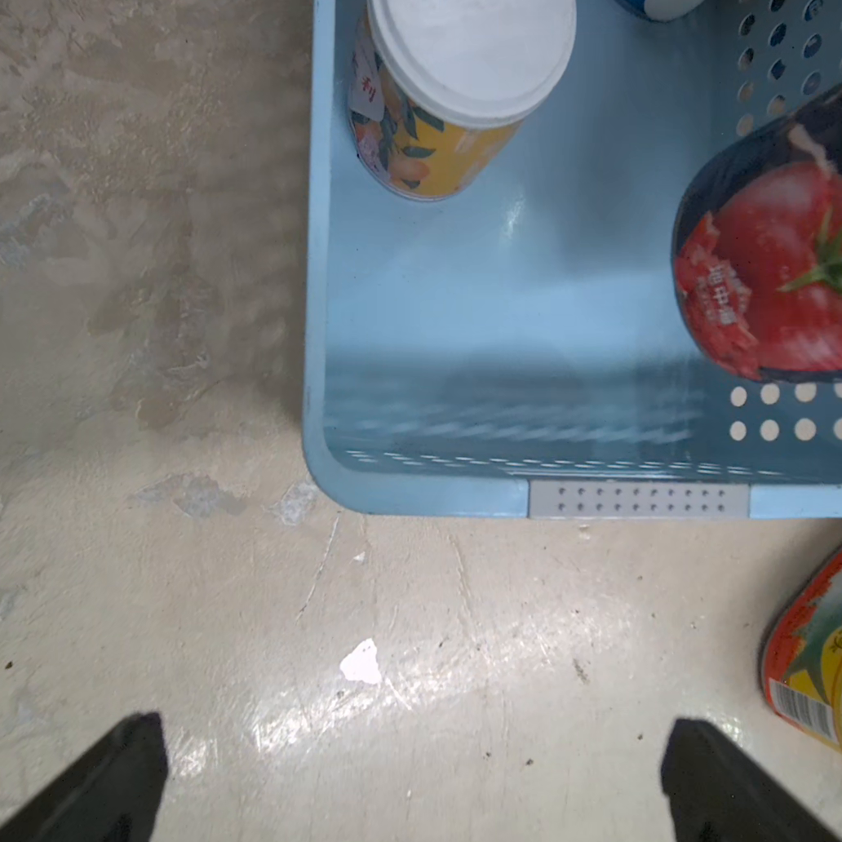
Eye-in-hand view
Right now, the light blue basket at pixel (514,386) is 171 mm from the gripper tips.
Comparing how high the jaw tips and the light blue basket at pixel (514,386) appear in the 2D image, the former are lower.
